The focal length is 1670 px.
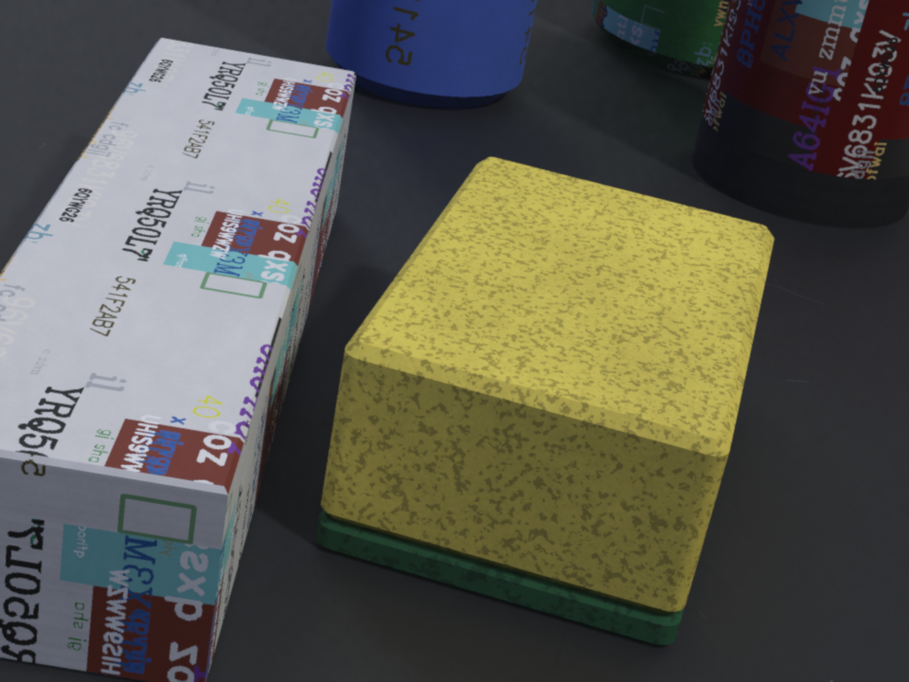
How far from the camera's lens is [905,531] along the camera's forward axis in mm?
324

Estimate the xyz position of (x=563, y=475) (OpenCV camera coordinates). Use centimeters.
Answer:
(1.8, 2.2, 26.8)

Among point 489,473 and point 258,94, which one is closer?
point 489,473

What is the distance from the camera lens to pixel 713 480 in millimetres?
262

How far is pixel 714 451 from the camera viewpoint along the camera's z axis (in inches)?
10.23

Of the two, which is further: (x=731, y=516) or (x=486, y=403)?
(x=731, y=516)

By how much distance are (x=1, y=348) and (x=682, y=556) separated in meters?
0.112

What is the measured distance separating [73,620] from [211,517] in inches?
1.12

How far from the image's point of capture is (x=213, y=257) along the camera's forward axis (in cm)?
29.6

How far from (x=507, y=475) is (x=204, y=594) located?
5.6 cm

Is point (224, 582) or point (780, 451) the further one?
point (780, 451)

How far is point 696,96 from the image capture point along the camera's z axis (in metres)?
0.542

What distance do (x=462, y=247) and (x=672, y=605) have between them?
7.8 centimetres

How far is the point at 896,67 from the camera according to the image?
1.441 ft

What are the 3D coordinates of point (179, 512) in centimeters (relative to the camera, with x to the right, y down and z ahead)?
(-3.9, 2.4, 23.4)

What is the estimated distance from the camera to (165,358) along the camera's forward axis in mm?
261

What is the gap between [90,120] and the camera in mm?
438

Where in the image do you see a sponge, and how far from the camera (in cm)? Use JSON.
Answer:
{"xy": [549, 399], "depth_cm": 26.4}
